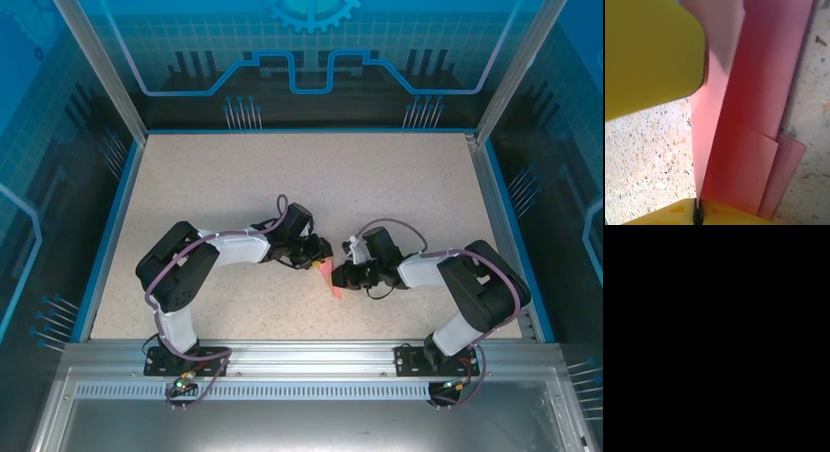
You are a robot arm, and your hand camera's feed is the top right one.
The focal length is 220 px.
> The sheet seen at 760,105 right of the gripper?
yes
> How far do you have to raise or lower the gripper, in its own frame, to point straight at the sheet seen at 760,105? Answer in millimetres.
up: 46
